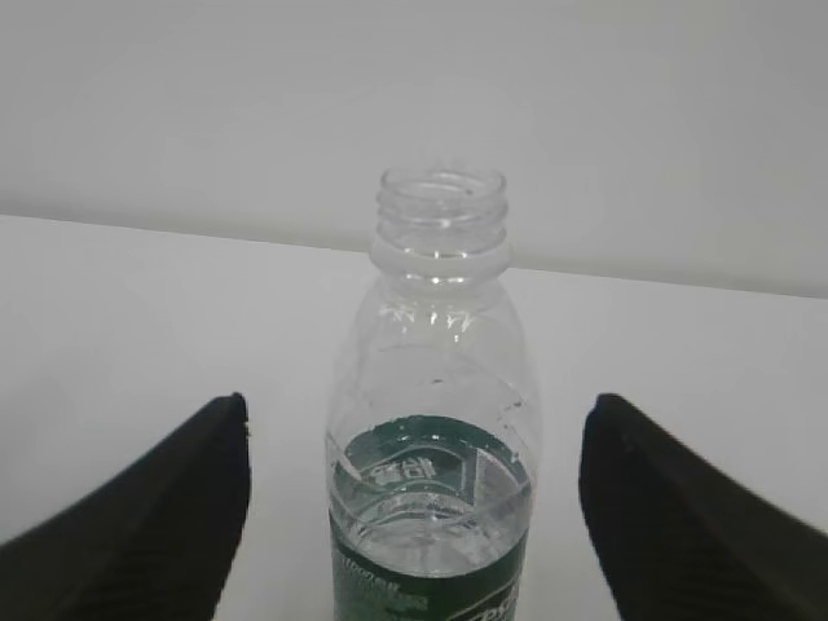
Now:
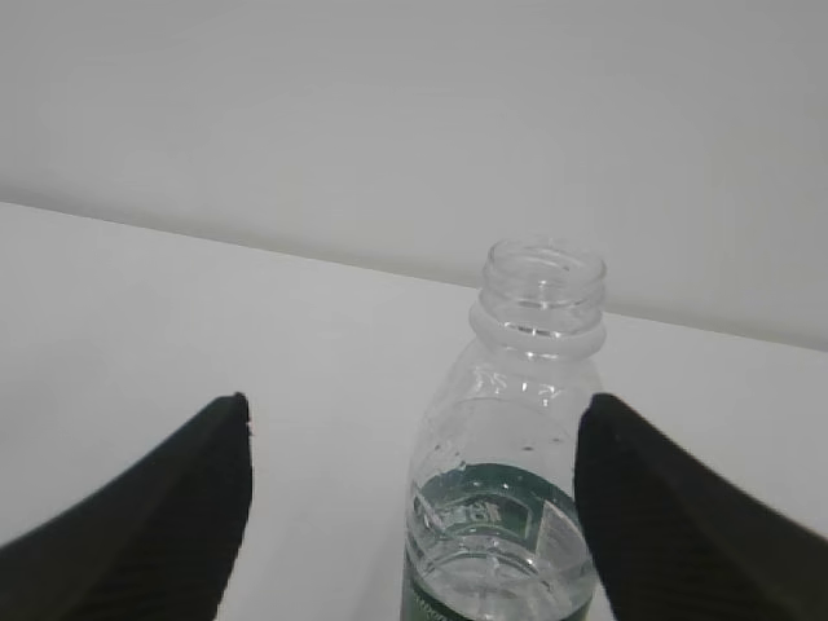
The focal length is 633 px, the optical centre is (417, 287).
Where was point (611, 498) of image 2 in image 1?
on the gripper
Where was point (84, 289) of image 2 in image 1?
out of view
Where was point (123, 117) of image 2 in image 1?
[22, 100]
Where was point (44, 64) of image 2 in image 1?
out of view
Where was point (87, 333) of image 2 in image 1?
out of view
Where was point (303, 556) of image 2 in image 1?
hidden
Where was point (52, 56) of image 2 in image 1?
out of view
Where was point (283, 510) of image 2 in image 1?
hidden
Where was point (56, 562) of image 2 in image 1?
on the gripper
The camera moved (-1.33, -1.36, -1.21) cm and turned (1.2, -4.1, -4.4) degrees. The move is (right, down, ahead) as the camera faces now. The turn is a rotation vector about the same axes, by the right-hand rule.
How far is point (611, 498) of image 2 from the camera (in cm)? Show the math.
Same point in image 1: it moves with the camera, so can't triangulate
Depth ≈ 10.3 cm
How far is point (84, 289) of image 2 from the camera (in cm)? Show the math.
Same point in image 1: out of view, so can't triangulate
Depth ≈ 45.4 cm
